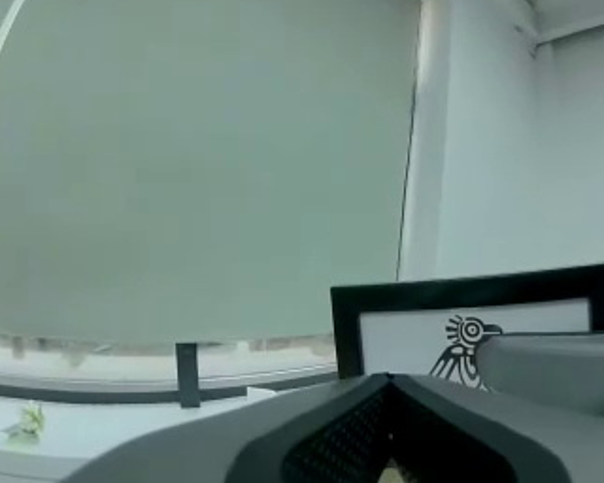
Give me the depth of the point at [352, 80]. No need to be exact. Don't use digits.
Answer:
One hundred twenty-five centimetres
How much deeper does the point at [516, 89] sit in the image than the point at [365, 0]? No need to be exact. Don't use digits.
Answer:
Twenty-two centimetres
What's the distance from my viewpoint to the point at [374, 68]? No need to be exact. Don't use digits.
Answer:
One hundred twenty-nine centimetres
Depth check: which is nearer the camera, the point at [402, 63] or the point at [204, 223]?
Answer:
The point at [204, 223]
